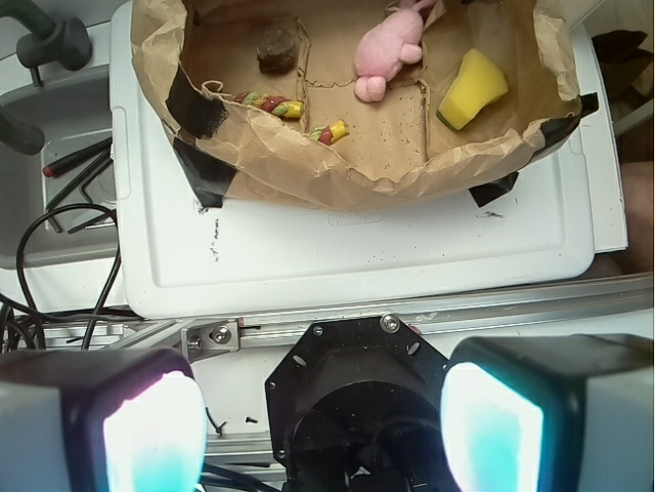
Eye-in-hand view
**Find the distance between the spot at column 482, row 84 and the camera. [mm]**
264mm

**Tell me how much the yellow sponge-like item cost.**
I can't tell what it cost from a photo.

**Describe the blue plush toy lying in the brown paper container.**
The plush toy is pink rather than blue, with a rounded body and stubby limbs.

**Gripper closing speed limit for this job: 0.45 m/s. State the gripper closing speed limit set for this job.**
0.45 m/s

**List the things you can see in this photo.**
I can see a brown paper container with black tape, a pink plush toy, a yellow sponge-like block, a dark brown lump, twisted multicoloured pieces with yellow ends, a white plastic lid, a grey sink with a tap, black cables, metal rails and a gripper with two glowing fingertips.

**What depth does the camera see the bag at column 338, row 170 at? [mm]**
159mm

